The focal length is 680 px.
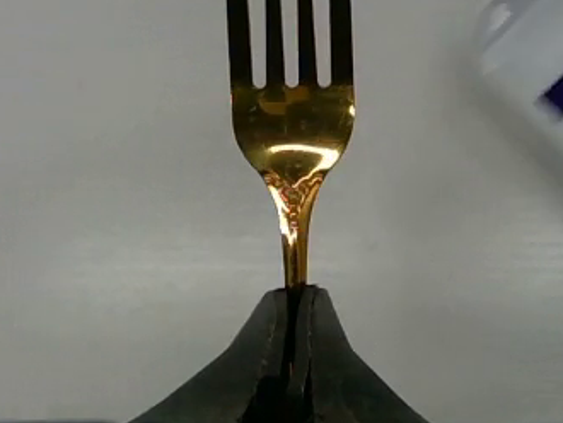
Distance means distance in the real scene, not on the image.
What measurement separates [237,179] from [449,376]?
0.342 feet

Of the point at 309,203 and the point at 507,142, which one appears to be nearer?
the point at 309,203

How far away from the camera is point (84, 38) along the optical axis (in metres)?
0.278

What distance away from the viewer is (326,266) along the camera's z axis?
0.243 metres

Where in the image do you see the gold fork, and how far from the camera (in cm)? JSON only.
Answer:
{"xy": [290, 130], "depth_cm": 13.9}

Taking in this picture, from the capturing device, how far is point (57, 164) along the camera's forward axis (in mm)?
274

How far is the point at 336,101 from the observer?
14.0 centimetres

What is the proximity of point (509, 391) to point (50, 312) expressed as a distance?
0.174 metres

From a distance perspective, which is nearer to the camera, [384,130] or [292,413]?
[292,413]

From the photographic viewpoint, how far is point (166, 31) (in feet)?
0.886

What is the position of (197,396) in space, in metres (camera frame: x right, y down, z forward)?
(-0.011, 0.024, 0.089)

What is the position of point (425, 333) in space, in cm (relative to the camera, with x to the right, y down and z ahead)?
(5.0, 4.3, 23.2)

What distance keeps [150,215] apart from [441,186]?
11.0 centimetres

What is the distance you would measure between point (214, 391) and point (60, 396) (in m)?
0.192

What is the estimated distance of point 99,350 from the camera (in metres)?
0.260

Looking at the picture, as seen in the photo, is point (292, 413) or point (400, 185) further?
point (400, 185)

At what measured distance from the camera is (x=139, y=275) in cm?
26.0

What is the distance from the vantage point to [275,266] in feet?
0.813
